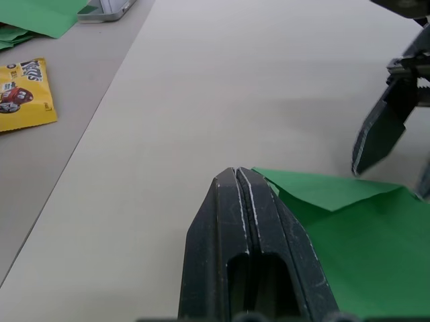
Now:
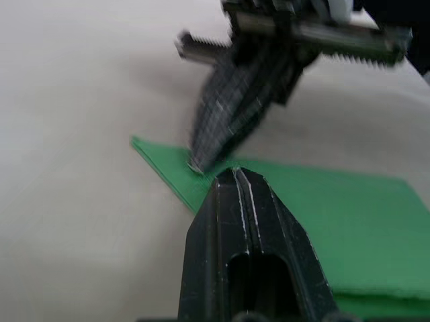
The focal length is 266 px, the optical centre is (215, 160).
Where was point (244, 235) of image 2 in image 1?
on the gripper
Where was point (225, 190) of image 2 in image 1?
on the gripper
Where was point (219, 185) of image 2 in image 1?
on the gripper
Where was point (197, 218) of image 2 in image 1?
on the gripper
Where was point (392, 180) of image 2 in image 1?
out of view
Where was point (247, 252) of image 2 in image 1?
on the gripper
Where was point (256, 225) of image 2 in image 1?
on the gripper
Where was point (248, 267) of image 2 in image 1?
on the gripper
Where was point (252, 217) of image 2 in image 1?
on the gripper
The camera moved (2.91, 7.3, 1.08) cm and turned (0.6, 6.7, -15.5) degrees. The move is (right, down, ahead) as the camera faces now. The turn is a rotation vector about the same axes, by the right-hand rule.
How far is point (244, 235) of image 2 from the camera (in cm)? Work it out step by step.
In image 1: it moves with the camera, so can't triangulate
Estimated depth ≈ 6.1 cm
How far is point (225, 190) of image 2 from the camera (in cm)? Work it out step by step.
In image 1: it moves with the camera, so can't triangulate
Estimated depth ≈ 7.3 cm
